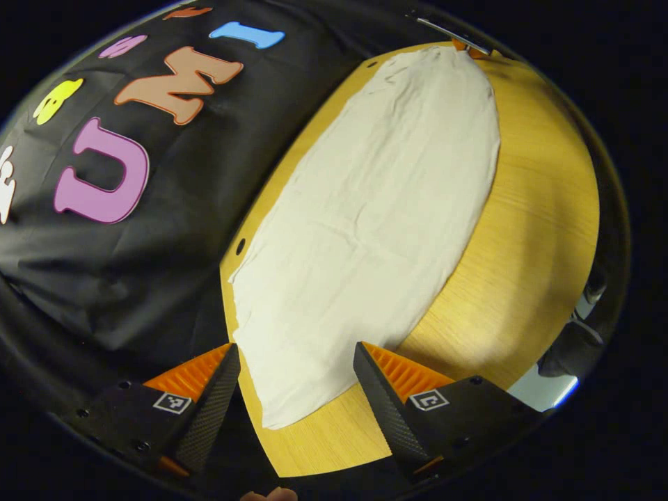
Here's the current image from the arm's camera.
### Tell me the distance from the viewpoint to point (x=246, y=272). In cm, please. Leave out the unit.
45.3

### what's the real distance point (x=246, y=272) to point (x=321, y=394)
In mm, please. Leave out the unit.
346

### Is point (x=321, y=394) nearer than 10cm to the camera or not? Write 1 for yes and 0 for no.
0

